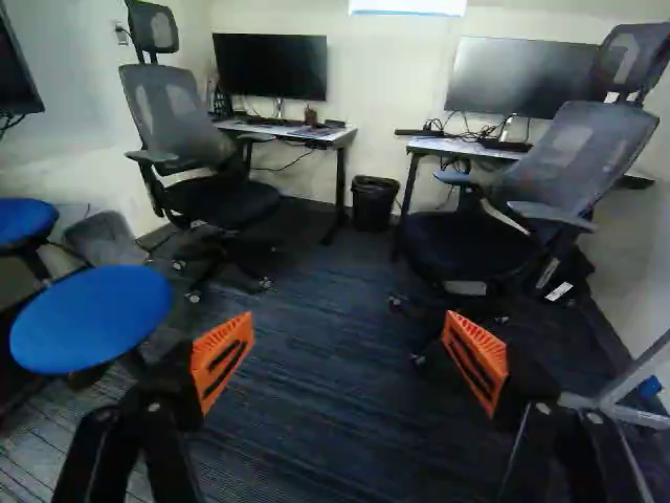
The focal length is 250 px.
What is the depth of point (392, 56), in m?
1.668
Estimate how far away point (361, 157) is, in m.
2.109
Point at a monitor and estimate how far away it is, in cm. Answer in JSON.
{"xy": [269, 66], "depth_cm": 173.2}
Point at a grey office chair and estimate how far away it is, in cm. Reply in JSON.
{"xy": [178, 109], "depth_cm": 121.3}
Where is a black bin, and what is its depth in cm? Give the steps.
Position in the image: (374, 204)
Edge pixels: (369, 232), (376, 177)
Size in pixels = √((376 − 369)² + (232 − 177)²) = 55 px
Physical size ≈ 46.2 cm
Depth = focal length × physical size / size in pixels = 250 × 46.2 / 55 = 210.0 cm
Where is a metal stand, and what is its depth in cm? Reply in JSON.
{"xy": [623, 383], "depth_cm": 83.4}
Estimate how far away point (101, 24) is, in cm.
123.9
